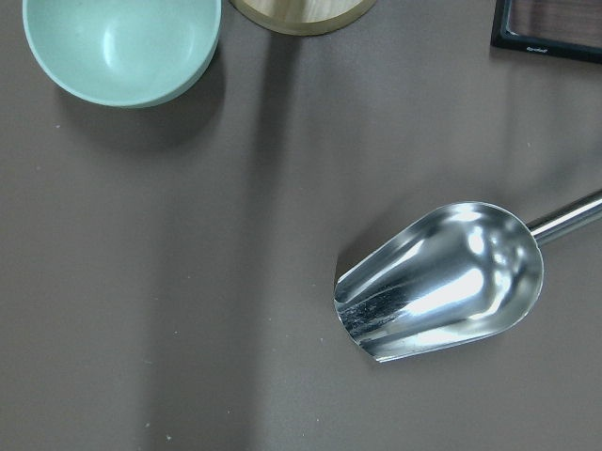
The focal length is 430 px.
> dist point (414, 179) to point (328, 53) (cm)?
About 12.3 cm.
> Need depth of the scoop near (443, 279) from the camera. Measure in cm.
Looks like 32.4 cm.
